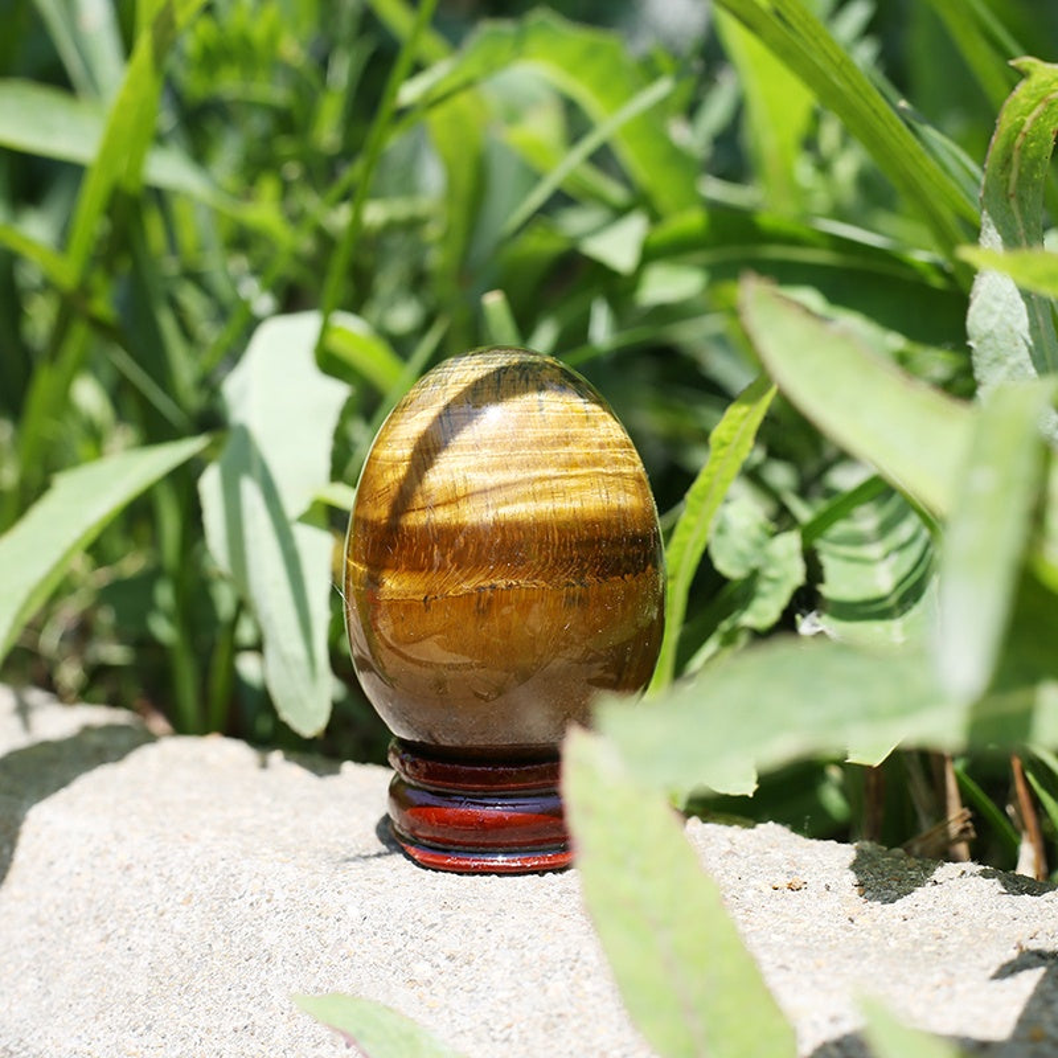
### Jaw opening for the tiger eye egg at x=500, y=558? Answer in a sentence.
That'd be about 3.6 cm.

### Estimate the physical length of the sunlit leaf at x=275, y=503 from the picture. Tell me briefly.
Approximately 5.7 cm.

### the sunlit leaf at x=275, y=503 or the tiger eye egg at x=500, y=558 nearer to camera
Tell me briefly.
The tiger eye egg.

